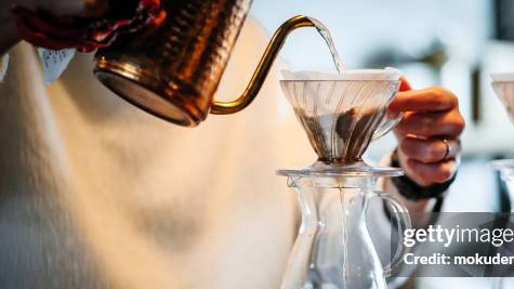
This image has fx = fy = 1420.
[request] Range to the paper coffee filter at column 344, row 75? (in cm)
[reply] 131.6 centimetres
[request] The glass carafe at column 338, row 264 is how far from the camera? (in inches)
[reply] 52.9 inches
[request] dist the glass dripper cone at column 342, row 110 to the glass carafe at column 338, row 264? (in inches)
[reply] 5.7 inches
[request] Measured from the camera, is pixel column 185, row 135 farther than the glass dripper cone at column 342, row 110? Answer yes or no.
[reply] yes
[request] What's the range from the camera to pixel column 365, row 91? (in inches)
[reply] 52.2 inches
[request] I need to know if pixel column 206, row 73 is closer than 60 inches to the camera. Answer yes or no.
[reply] yes
